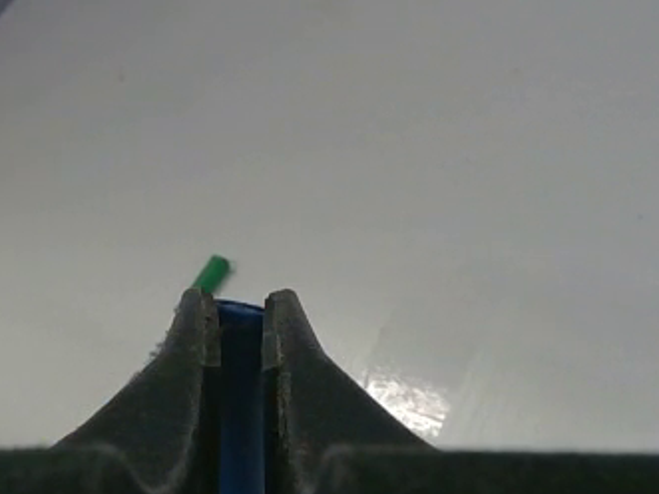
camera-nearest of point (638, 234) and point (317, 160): point (638, 234)
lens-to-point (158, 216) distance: 0.50 metres
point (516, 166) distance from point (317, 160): 0.12 metres
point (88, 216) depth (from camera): 0.53 metres
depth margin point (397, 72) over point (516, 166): 0.08 metres
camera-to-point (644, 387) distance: 0.34 metres
